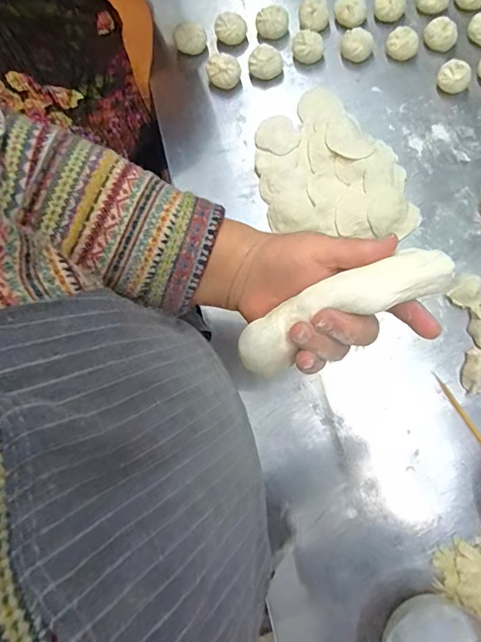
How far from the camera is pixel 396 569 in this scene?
0.489 meters

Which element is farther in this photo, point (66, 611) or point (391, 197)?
point (391, 197)

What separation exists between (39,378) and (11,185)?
5.55 inches

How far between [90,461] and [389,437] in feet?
1.263

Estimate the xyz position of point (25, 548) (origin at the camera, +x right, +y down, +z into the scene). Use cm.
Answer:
(-7.3, 7.7, 18.5)

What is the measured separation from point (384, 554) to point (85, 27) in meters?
0.633

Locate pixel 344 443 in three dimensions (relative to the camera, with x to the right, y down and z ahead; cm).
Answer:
(11.9, 13.2, 51.4)

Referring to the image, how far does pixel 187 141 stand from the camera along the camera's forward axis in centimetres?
58.5

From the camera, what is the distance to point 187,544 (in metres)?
0.239

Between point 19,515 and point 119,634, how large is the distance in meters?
0.056

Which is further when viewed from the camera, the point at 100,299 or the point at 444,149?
the point at 444,149

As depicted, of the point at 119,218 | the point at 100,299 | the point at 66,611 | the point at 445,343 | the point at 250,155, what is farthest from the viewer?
the point at 250,155

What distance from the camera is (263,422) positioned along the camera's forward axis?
0.513 meters

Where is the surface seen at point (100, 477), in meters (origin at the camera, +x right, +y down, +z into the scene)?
(-0.057, 0.065, 0.218)

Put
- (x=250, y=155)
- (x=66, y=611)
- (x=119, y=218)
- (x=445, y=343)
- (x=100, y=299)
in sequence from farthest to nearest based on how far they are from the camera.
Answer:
(x=250, y=155) > (x=445, y=343) > (x=119, y=218) > (x=100, y=299) > (x=66, y=611)

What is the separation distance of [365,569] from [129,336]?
0.390 m

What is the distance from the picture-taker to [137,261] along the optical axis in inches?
12.08

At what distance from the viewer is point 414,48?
0.521 m

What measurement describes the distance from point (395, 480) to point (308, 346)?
11.77 inches

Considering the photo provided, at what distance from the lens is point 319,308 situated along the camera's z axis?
0.286 meters

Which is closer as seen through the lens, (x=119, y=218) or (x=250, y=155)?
(x=119, y=218)

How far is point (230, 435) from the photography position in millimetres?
319

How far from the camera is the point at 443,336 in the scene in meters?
0.502
